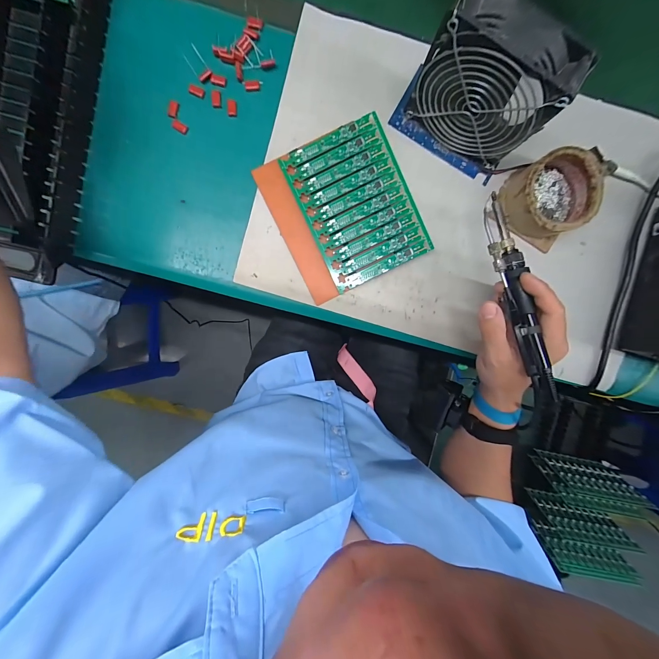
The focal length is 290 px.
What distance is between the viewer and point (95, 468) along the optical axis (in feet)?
0.733

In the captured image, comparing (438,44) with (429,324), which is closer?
(438,44)

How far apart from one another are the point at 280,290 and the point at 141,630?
0.288 meters

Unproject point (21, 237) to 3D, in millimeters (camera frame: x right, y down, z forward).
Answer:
(-329, -98, 306)

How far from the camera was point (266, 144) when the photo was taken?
332 millimetres

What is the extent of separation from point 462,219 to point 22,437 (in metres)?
0.452

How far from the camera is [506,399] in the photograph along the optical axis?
0.321m

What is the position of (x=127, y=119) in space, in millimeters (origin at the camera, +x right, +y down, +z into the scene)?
(-227, -236, 323)

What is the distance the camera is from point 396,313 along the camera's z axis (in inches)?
13.90

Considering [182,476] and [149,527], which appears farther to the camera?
[182,476]

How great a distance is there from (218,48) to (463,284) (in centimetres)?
38.4

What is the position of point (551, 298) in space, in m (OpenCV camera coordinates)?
(0.207, -0.029, 0.268)

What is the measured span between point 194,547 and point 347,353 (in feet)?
1.400

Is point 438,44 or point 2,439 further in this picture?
point 438,44

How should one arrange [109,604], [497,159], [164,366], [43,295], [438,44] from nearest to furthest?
[109,604] < [438,44] < [497,159] < [43,295] < [164,366]

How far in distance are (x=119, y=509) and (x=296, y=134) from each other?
39.2 cm

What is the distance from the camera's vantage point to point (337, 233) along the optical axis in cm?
33.2

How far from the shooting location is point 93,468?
0.727 ft

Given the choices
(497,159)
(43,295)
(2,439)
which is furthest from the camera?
(43,295)

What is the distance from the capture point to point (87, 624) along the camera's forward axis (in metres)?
0.151

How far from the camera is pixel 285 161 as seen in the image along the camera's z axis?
32.3cm

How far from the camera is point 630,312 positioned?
14.21 inches

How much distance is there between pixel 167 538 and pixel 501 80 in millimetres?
439
